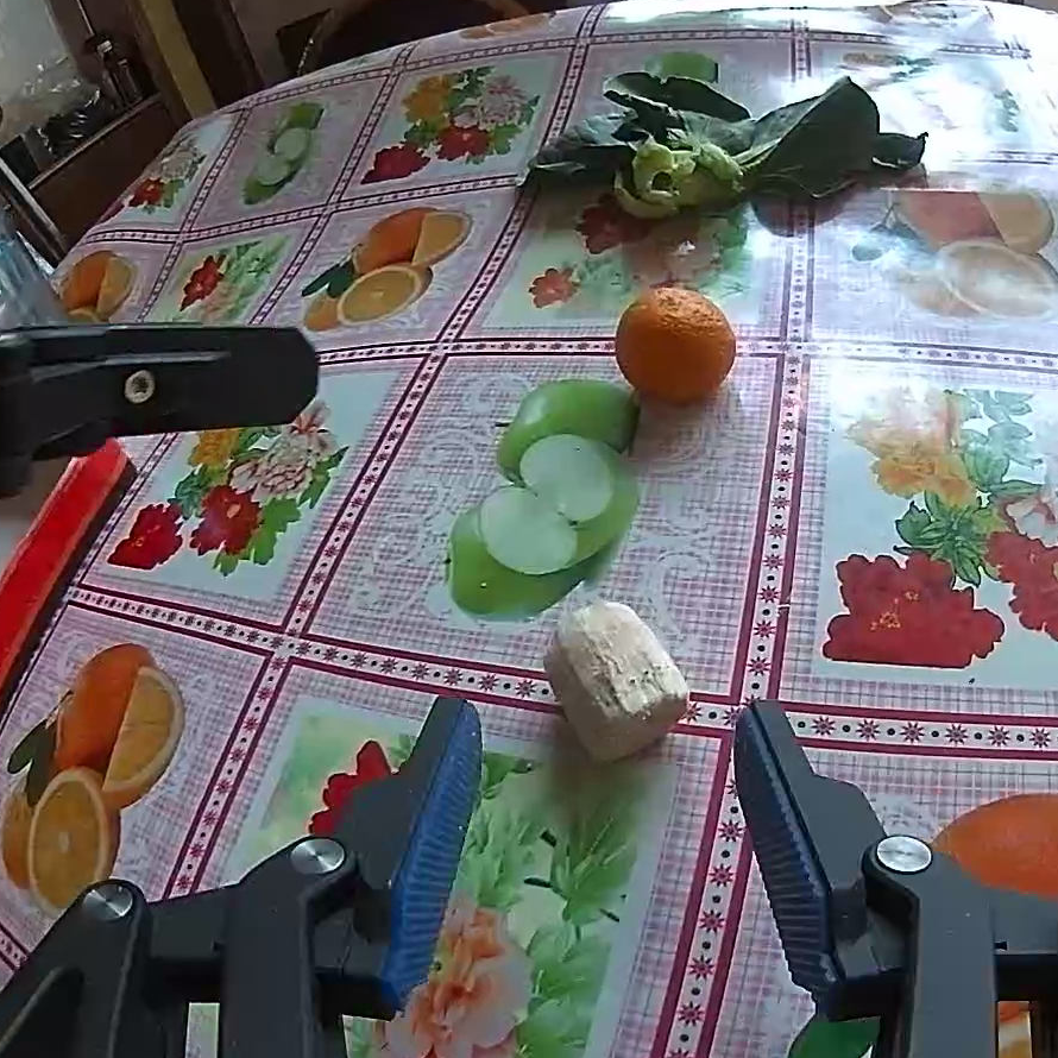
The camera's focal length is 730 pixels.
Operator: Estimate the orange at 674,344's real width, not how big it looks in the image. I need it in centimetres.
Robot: 3.4 cm
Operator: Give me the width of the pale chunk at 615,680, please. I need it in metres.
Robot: 0.025 m
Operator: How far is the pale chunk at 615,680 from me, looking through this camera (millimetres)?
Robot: 136 mm
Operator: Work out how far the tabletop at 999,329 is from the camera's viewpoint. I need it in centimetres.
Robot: 20.4 cm
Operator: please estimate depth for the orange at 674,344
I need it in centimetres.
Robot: 19.5 cm
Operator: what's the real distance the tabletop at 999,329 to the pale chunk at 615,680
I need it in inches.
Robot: 6.7 in
